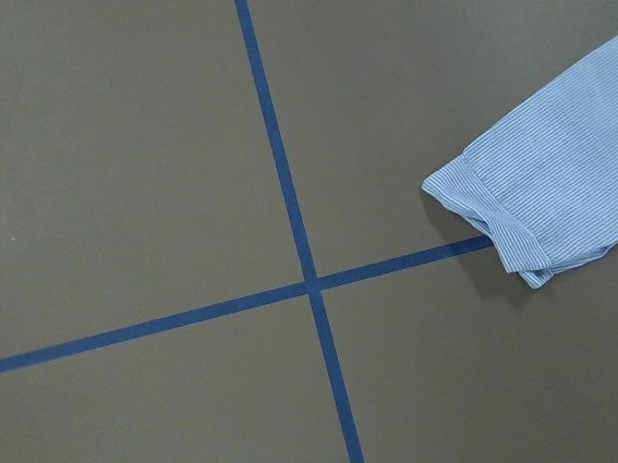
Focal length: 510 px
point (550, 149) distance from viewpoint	15.2 in
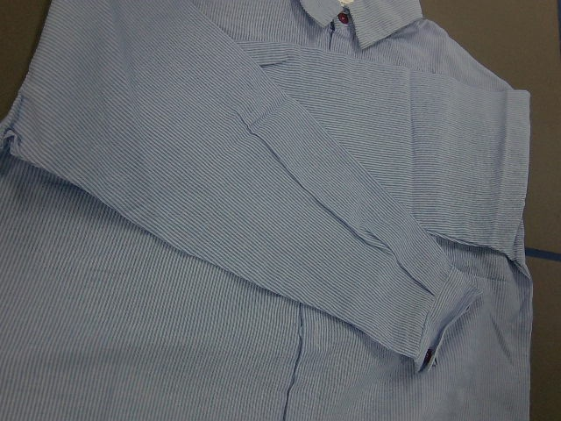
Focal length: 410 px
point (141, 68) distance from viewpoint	13.6 in
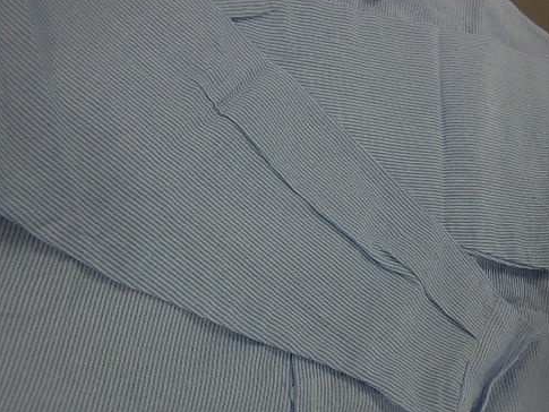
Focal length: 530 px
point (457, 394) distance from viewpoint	13.6 in
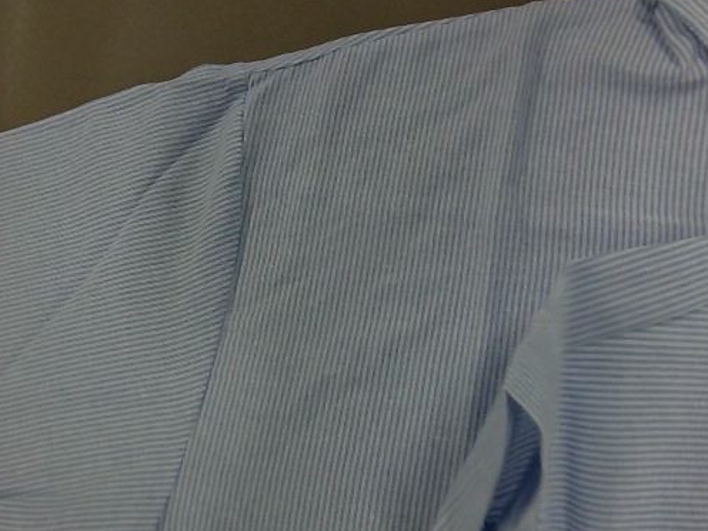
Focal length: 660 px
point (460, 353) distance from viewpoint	10.2 in
